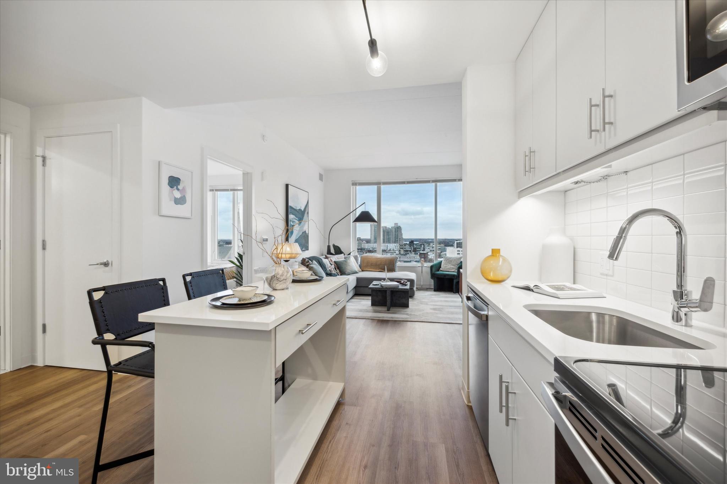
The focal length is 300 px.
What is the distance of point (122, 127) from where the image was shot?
268cm

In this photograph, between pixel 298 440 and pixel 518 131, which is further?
pixel 518 131

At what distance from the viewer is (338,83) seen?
2385 mm

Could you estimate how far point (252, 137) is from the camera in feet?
13.3

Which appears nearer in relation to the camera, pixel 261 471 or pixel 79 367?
pixel 261 471

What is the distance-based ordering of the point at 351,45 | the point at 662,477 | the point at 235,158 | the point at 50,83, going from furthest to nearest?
the point at 235,158, the point at 50,83, the point at 351,45, the point at 662,477

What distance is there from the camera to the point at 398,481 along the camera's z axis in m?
1.50

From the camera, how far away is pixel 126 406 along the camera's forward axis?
7.07 ft

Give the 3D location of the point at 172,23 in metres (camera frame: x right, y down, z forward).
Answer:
(-1.10, -1.25, 1.75)

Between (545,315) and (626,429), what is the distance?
1.00 metres

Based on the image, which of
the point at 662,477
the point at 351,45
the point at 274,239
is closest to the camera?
the point at 662,477

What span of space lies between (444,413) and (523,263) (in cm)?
117

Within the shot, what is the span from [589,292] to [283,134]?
172 inches

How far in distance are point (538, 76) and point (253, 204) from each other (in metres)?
3.50

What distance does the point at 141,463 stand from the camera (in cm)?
160

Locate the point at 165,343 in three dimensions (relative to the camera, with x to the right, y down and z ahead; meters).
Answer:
(-0.82, 0.42, 1.26)

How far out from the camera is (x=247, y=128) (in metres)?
3.93

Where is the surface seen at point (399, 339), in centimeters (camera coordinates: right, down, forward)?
(42, 113, 353)

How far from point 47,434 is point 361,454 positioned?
6.27 feet

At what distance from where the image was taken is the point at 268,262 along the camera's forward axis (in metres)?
4.41

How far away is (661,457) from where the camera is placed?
37 centimetres

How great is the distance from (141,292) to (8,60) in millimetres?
1993

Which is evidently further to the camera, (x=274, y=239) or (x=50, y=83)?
(x=274, y=239)
